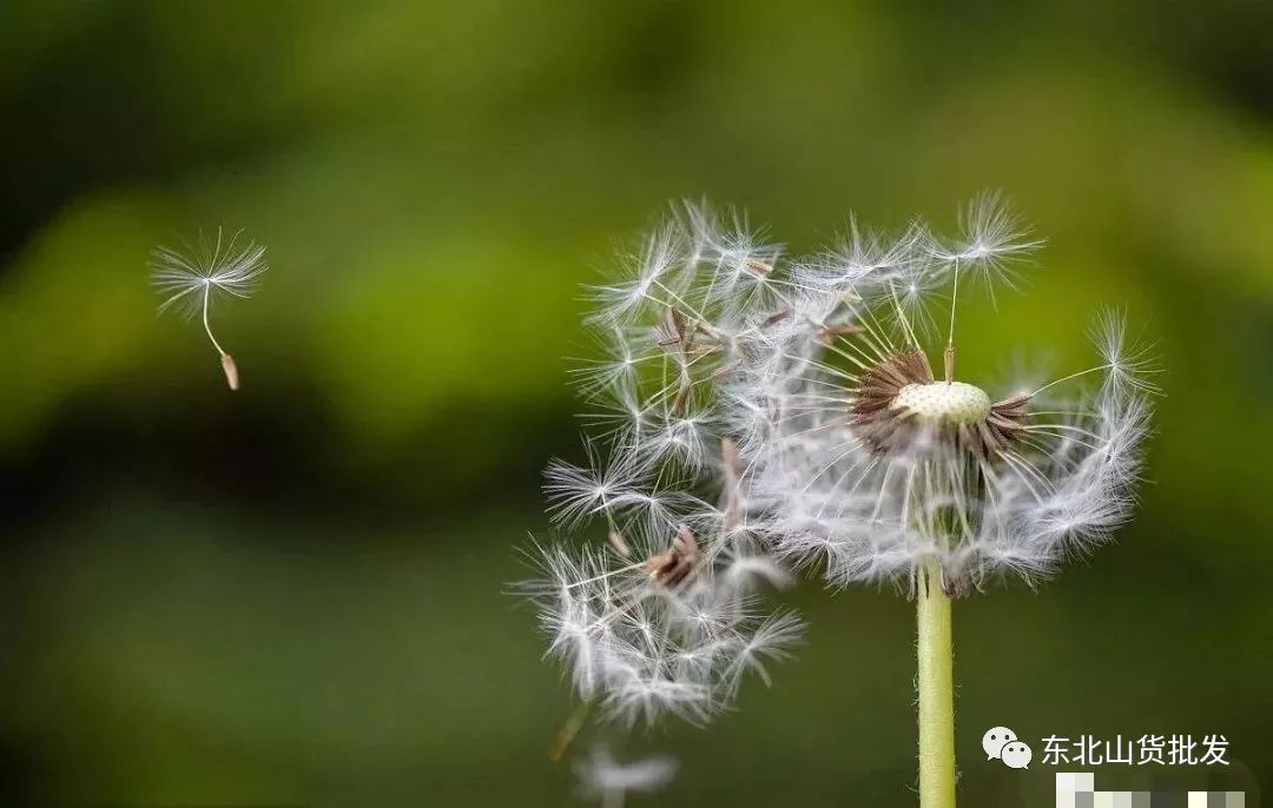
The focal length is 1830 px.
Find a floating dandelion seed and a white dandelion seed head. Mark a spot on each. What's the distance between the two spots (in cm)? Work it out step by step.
Floating dandelion seed: pixel (208, 282), depth ≈ 18.4 cm
White dandelion seed head: pixel (808, 450), depth ≈ 14.7 cm
Difference across the image ≈ 5.9 cm
Depth difference = 18.4 − 14.7 = 3.7 cm
Total distance = √(difference across the image² + depth difference²) = √(5.9² + 3.7²) = 7.0 cm
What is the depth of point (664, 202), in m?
0.187
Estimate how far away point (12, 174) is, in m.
0.187
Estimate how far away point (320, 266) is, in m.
0.187
